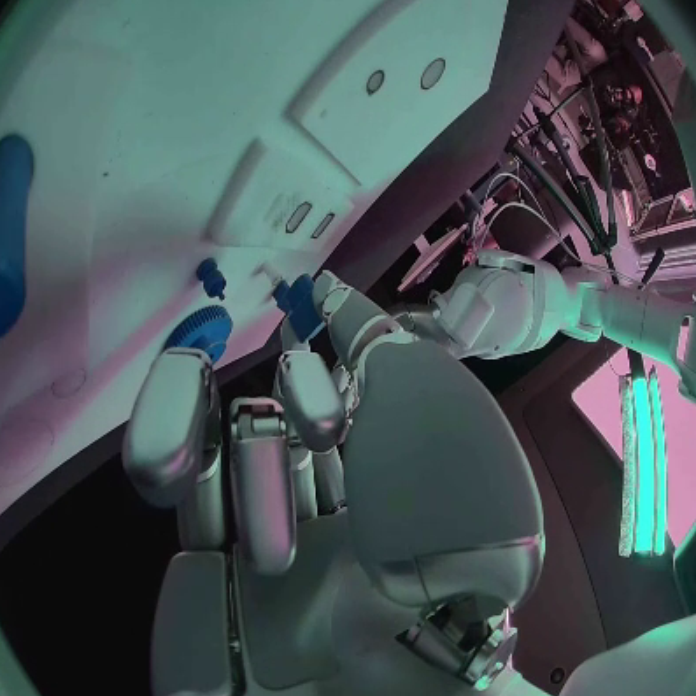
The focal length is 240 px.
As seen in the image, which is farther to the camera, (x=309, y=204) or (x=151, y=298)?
(x=309, y=204)

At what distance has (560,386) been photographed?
1.718m

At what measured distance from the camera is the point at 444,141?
22.1cm

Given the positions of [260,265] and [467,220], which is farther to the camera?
[467,220]

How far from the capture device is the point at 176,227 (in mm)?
91

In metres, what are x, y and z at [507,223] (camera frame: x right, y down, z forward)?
(0.899, -0.589, 1.099)

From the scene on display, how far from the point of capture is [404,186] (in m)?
0.257

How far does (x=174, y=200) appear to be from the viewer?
80 mm

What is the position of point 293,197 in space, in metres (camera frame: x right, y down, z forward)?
(-0.034, -0.076, 0.135)

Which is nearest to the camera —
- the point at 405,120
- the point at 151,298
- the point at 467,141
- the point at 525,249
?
the point at 151,298

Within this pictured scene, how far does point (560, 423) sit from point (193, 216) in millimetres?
2394

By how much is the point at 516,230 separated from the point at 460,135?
1.220 metres

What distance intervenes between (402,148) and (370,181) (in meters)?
0.037

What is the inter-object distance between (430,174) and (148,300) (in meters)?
0.327

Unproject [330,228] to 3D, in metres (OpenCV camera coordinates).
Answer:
(-0.016, -0.086, 0.203)

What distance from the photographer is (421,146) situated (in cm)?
19.5

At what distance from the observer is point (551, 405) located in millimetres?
1663

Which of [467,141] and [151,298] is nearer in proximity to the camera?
[151,298]

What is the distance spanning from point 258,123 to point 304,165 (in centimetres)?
4.2

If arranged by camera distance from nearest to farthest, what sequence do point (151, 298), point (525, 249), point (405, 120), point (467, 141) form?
point (151, 298), point (405, 120), point (467, 141), point (525, 249)

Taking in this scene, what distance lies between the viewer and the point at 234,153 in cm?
8.7

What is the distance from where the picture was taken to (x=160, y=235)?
8.6cm

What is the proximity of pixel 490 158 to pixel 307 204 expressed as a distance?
482 millimetres
